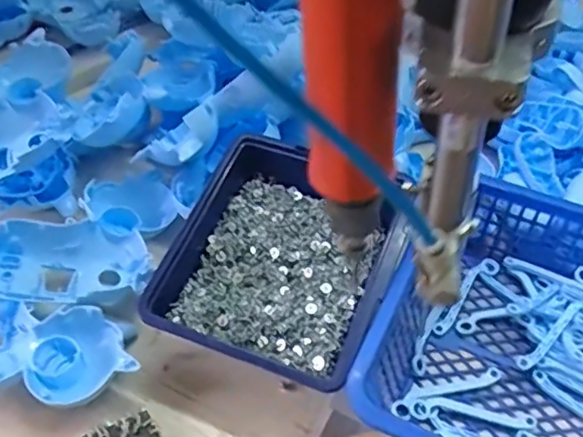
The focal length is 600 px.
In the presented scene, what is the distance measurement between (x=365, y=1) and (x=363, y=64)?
0.89 inches

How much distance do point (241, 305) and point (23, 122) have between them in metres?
0.246

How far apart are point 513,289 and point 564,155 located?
0.133 m

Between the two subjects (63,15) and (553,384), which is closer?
(553,384)

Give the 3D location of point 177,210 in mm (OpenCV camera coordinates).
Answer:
(-91, -6, 481)

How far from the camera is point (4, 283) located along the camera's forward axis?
0.426m

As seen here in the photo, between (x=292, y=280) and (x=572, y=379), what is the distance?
0.650 ft

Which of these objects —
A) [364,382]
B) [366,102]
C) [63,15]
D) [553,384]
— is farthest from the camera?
[63,15]

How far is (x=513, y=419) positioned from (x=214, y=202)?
0.817 feet

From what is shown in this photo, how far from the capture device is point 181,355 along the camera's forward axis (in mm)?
429

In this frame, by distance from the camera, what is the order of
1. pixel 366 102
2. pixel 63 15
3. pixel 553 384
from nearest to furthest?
pixel 366 102
pixel 553 384
pixel 63 15

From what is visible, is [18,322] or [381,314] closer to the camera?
[381,314]

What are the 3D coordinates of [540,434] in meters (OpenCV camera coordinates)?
(0.158, 0.137, 0.381)

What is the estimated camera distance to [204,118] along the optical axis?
46.9cm

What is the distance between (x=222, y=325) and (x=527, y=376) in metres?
0.208

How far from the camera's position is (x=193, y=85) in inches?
21.25

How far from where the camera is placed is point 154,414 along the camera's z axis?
39.5cm

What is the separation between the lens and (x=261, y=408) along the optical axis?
0.401m

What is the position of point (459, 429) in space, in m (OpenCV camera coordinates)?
(0.107, 0.135, 0.383)

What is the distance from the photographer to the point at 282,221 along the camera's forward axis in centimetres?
44.4

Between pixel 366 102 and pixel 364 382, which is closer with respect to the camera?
pixel 366 102

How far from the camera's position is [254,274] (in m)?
0.430

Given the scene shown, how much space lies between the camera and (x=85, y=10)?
0.681 metres
